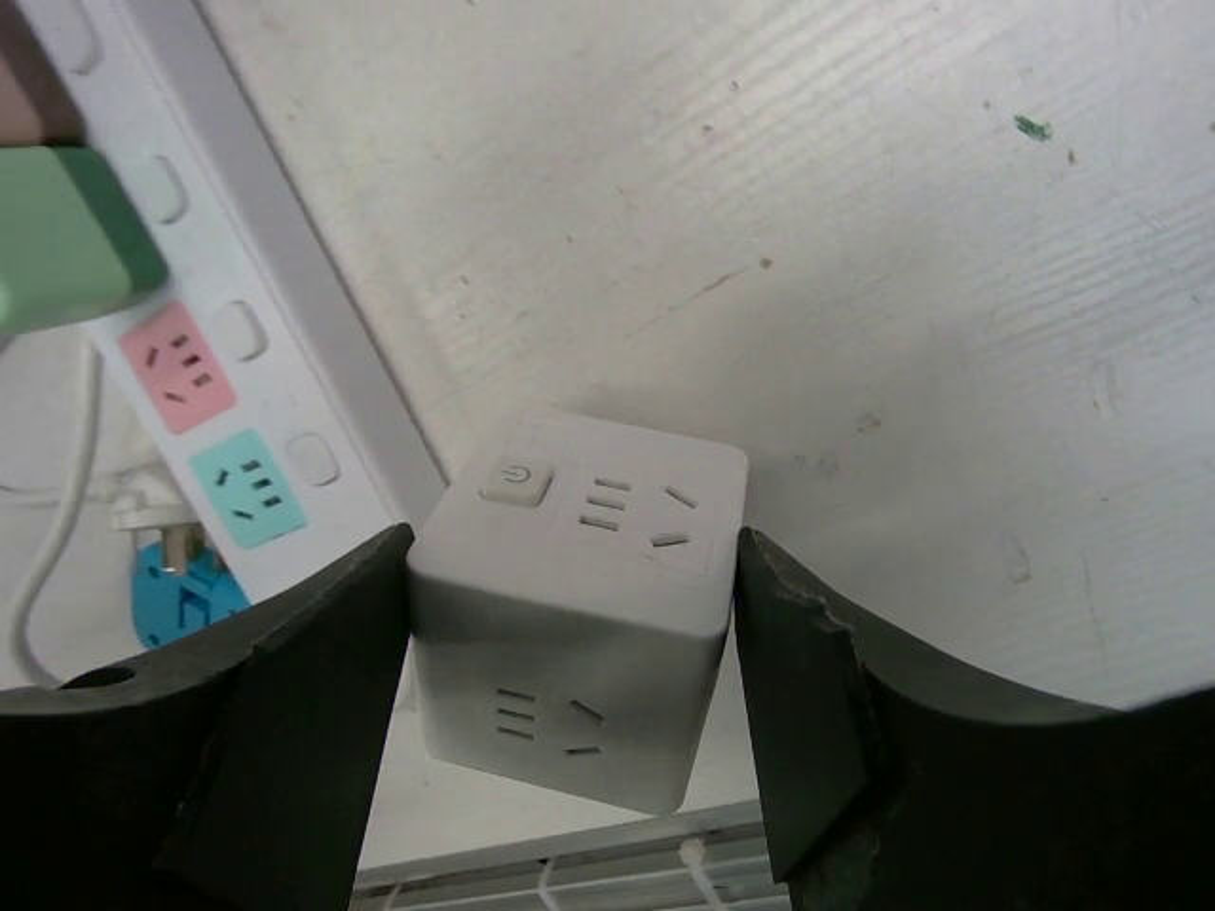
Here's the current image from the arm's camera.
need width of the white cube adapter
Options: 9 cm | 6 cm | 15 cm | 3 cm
6 cm
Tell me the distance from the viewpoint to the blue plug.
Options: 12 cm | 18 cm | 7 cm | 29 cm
29 cm
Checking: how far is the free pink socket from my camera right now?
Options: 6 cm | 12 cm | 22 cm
22 cm
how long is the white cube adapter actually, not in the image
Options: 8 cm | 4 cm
8 cm
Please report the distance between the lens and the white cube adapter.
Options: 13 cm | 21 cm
13 cm
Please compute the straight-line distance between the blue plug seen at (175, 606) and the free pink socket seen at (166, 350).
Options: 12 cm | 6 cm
12 cm
